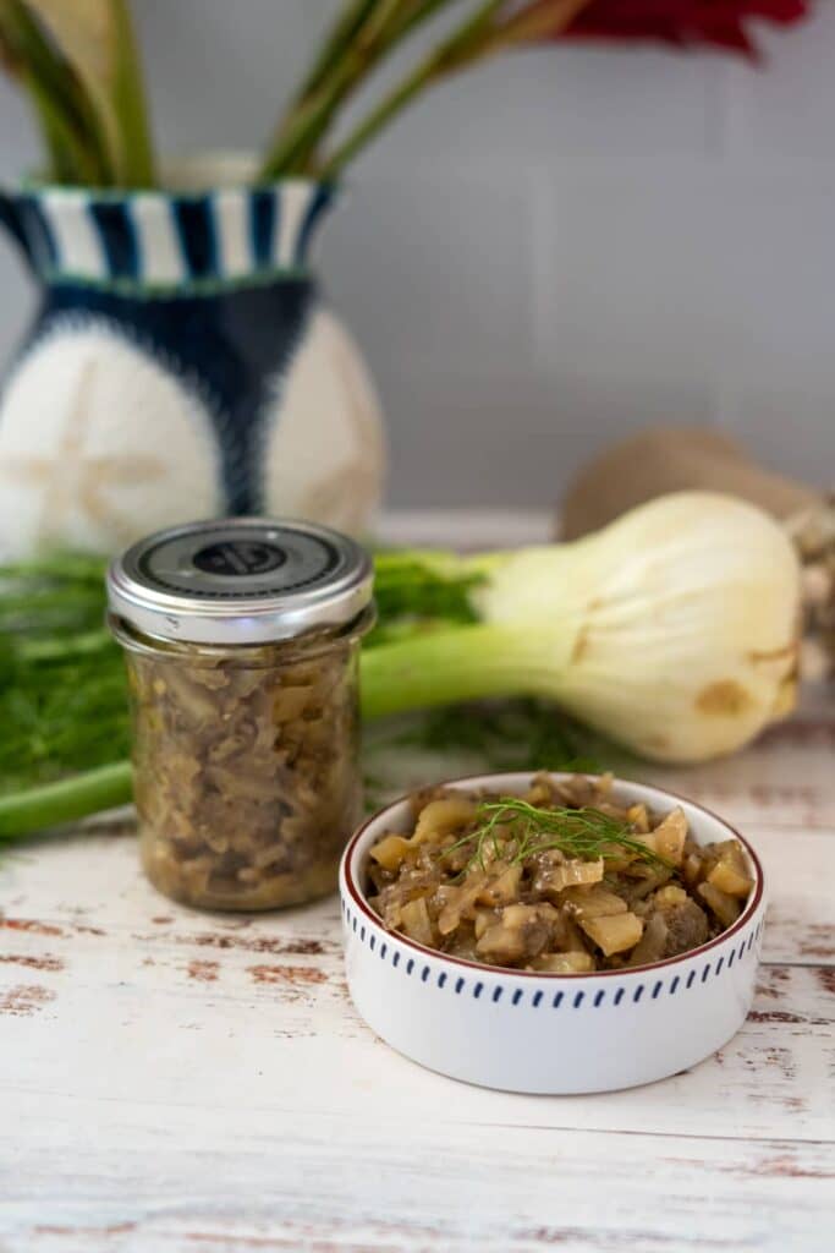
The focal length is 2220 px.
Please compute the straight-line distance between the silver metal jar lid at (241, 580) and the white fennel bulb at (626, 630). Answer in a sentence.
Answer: The real-world distance between the silver metal jar lid at (241, 580) and the white fennel bulb at (626, 630) is approximately 0.147 metres.
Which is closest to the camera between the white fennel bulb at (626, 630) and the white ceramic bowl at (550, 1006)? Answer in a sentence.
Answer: Looking at the white fennel bulb at (626, 630) and the white ceramic bowl at (550, 1006), the camera sits closer to the white ceramic bowl.
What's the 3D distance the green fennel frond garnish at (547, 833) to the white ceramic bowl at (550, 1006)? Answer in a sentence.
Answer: The straight-line distance between the green fennel frond garnish at (547, 833) and the white ceramic bowl at (550, 1006) is 0.053 metres.
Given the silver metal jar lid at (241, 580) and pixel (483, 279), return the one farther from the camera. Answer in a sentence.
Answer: Between the silver metal jar lid at (241, 580) and pixel (483, 279), the one lying at greater depth is pixel (483, 279).
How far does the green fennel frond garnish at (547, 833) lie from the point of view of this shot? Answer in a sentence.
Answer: The green fennel frond garnish at (547, 833) has a depth from the camera of 0.585 metres.
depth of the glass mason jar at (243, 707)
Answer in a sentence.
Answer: The camera is separated from the glass mason jar at (243, 707) by 0.612 metres.
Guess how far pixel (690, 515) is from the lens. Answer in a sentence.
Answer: The camera is separated from pixel (690, 515) by 0.716 metres.
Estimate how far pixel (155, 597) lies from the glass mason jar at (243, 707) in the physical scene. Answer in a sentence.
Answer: A straight line from the glass mason jar at (243, 707) to pixel (155, 597) would be 0.039 metres long.
